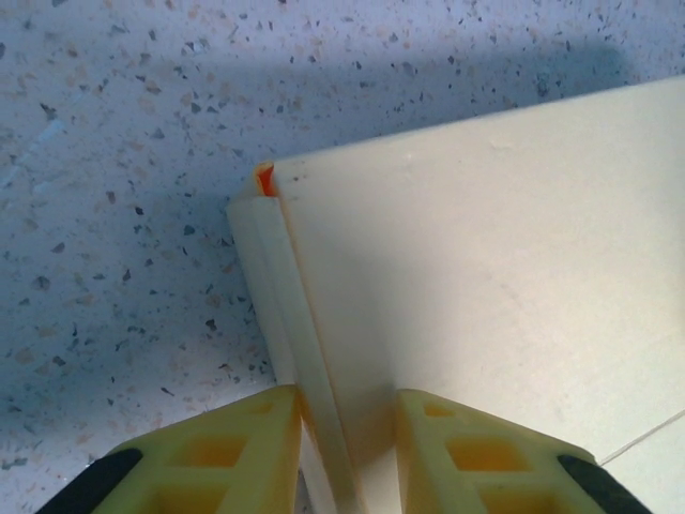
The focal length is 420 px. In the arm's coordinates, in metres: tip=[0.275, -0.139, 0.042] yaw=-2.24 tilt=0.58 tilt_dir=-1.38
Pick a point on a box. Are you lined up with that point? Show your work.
Box: at (481, 267)
Where the gripper would land: (348, 409)
Error right in the image ≈ 0.034 m
Error up in the image ≈ 0.032 m
Image right, in the arm's axes = (cos(yaw), sin(yaw)) = (cos(-2.24), sin(-2.24)) = (-0.620, -0.784)
Image up, in the arm's axes = (-sin(yaw), cos(yaw)) = (0.784, -0.620)
Move = error right · image right + error up · image up = 0.034 · (-0.620, -0.784) + 0.032 · (0.784, -0.620) = (0.004, -0.046) m
Target = tip + move = (0.275, -0.139) + (0.004, -0.046) = (0.279, -0.185) m
Length of the move = √(0.004² + (-0.046)²) = 0.046 m
Lined up (within 0.02 m)? 0.046 ≥ 0.02, so no
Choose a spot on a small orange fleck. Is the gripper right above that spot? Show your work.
Small orange fleck: at (264, 177)
Where the gripper would land: (348, 409)
Error right in the image ≈ -0.018 m
Error up in the image ≈ 0.051 m
Image right, in the arm's axes = (cos(yaw), sin(yaw)) = (cos(-2.24), sin(-2.24)) = (-0.620, -0.784)
Image up, in the arm's axes = (-sin(yaw), cos(yaw)) = (0.784, -0.620)
Move = error right · image right + error up · image up = -0.018 · (-0.620, -0.784) + 0.051 · (0.784, -0.620) = (0.051, -0.018) m
Target = tip + move = (0.275, -0.139) + (0.051, -0.018) = (0.326, -0.157) m
Length of the move = √(0.051² + (-0.018)²) = 0.054 m
Lined up (within 0.02 m)? 0.054 ≥ 0.02, so no
